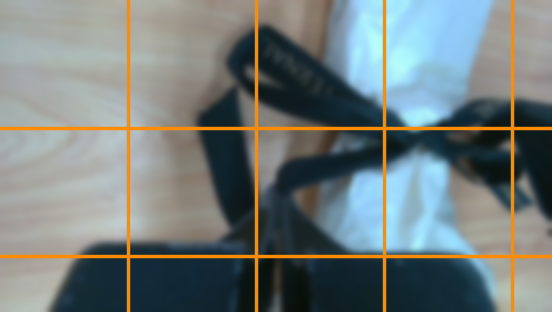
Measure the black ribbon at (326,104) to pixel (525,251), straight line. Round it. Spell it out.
Thirty-three centimetres
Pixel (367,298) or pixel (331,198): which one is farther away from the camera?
Pixel (331,198)
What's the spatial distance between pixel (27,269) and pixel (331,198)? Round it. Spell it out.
Seventeen centimetres
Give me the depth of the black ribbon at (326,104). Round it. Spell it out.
Fifteen centimetres
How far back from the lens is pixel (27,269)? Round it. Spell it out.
Fifteen centimetres
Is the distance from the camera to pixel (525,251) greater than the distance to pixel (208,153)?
Yes
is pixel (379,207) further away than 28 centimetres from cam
No
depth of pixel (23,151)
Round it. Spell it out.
Fourteen centimetres
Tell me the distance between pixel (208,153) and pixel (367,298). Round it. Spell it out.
Fifteen centimetres
